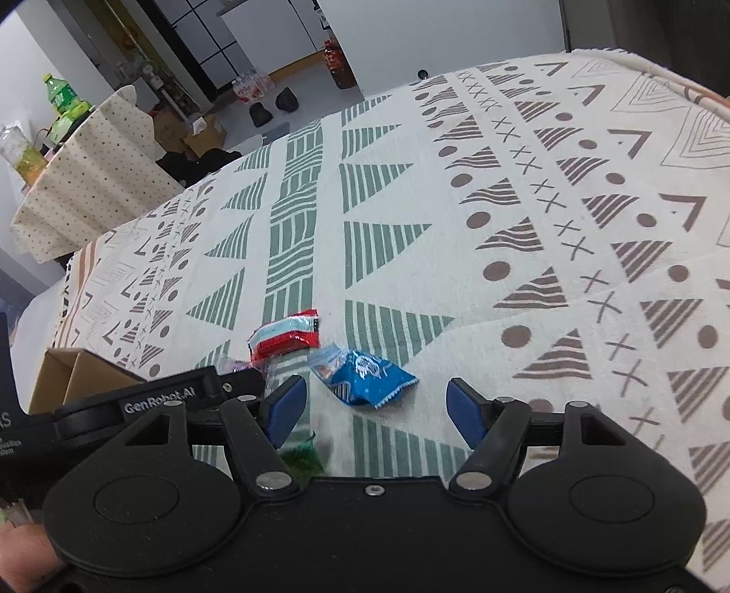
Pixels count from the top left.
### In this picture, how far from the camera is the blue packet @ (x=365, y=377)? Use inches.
7 in.

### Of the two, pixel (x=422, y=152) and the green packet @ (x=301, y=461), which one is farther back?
Pixel (x=422, y=152).

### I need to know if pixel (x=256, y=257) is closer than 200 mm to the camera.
Nope.

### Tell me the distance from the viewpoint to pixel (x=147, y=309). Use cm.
37 cm.

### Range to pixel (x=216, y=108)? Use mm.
2334 mm.

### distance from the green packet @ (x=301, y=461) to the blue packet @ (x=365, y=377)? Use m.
0.06 m.

